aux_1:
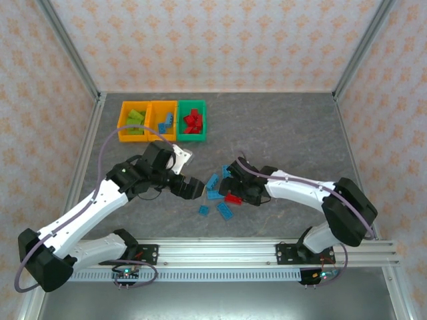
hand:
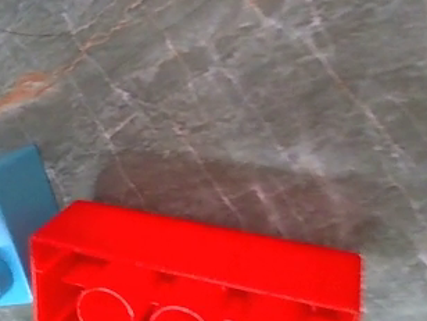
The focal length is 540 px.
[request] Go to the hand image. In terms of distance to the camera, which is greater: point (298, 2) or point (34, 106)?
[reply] point (34, 106)
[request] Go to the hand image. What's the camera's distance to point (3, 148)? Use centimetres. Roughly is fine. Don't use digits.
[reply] thirteen centimetres
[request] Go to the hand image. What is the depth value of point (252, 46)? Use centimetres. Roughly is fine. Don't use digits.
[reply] eleven centimetres
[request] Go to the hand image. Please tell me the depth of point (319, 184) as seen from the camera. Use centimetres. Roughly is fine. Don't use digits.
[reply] eleven centimetres
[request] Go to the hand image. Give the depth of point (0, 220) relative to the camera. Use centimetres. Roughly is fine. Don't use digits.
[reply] eleven centimetres
